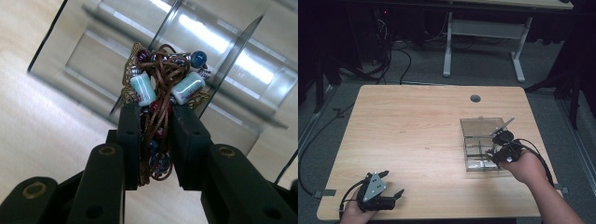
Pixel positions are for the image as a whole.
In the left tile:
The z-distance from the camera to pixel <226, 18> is 17.3 cm.
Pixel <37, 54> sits 17.5 cm from the camera.
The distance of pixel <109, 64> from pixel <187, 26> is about 7.4 cm.
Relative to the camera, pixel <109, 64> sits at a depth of 17.6 cm.
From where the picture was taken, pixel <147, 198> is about 18.5 cm away.
